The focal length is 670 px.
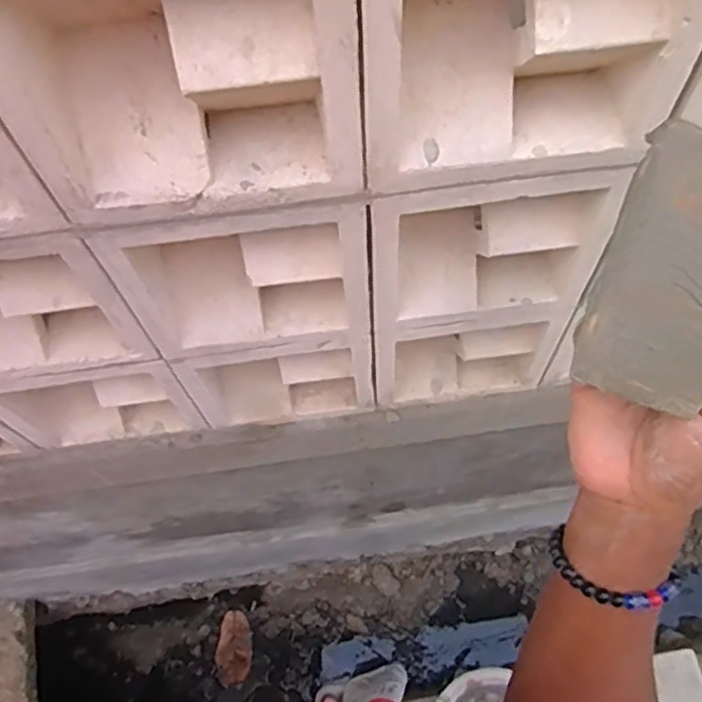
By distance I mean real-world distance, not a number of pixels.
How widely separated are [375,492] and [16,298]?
0.735 meters

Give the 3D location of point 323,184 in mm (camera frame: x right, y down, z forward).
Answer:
(-18, -111, 454)

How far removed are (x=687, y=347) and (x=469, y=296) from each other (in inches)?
13.38

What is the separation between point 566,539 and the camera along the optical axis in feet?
1.213

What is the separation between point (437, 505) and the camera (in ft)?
4.091

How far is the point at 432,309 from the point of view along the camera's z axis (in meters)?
0.622

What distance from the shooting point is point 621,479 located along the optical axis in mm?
325

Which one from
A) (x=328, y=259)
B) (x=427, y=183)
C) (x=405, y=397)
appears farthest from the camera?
(x=405, y=397)

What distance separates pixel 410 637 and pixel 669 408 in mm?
1584

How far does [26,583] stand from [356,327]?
103.5cm

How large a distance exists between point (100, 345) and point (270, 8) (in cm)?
36.6

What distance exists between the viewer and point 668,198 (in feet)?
0.947

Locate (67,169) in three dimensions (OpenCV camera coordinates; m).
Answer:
(-0.172, -0.110, 0.415)

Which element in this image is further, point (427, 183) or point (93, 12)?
point (427, 183)

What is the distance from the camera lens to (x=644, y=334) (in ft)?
0.975

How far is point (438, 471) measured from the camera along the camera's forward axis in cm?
106.7

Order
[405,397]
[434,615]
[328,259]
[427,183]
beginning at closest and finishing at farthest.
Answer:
[427,183] < [328,259] < [405,397] < [434,615]

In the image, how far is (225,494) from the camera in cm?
102.4

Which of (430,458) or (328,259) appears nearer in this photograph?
(328,259)

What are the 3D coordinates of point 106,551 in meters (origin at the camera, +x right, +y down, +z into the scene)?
(-0.436, 0.357, 1.197)

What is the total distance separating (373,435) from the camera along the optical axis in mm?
854

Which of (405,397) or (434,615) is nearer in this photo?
(405,397)

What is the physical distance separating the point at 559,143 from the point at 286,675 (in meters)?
1.607
